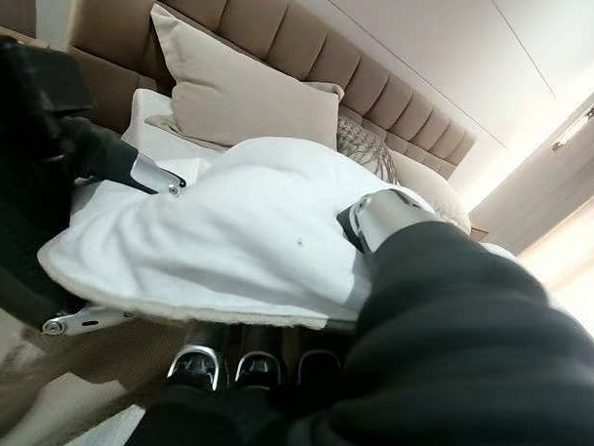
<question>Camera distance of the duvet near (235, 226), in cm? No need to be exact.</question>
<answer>10cm or so.</answer>
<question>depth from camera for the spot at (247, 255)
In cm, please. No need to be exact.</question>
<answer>Close to 10cm.</answer>
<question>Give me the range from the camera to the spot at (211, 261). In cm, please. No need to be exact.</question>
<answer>It's roughly 10cm from the lens.</answer>
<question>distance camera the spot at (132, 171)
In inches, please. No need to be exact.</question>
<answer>7in, roughly.</answer>
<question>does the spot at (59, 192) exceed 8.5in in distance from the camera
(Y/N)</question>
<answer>N.</answer>
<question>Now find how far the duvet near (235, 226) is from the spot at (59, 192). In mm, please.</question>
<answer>About 100mm.</answer>
